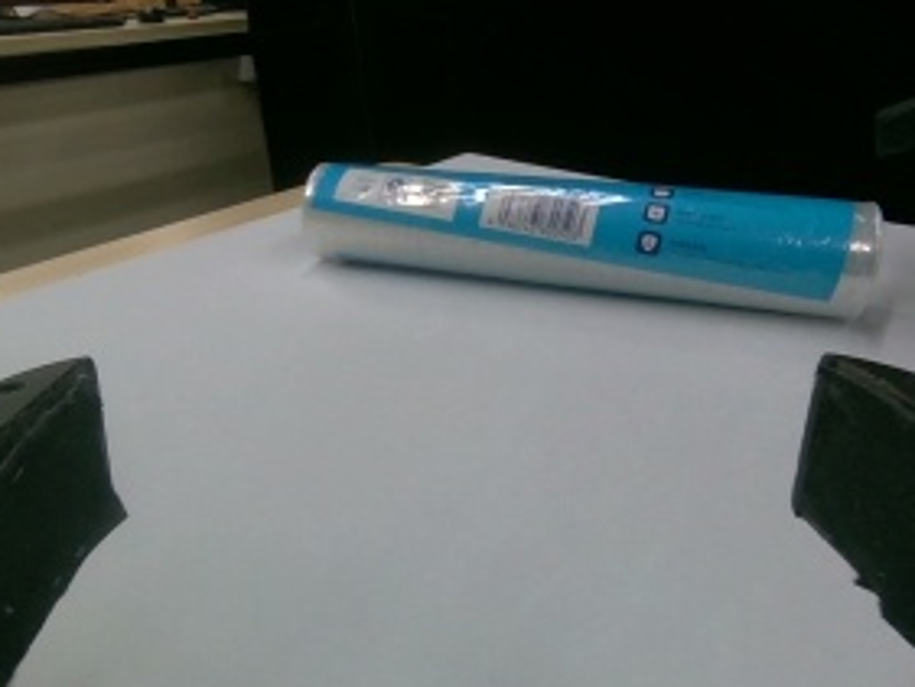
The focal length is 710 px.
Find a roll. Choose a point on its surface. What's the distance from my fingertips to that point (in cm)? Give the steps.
Where the fingertips would meet: at (441, 382), depth ≈ 11.4 cm
Roll: at (591, 236), depth ≈ 37.1 cm
Ahead = object depth − fingertip depth = 37.1 − 11.4 = 25.7 cm
Right of the fingertips ≈ 10.0 cm
Down from the fingertips ≈ -6.0 cm
Total distance = √(ahead² + right² + down²) = √(25.7² + 10.0² + (-6.0)²) = 28.2 cm
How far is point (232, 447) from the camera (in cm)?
28.6
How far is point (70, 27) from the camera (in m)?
1.391
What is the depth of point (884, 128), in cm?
36.5
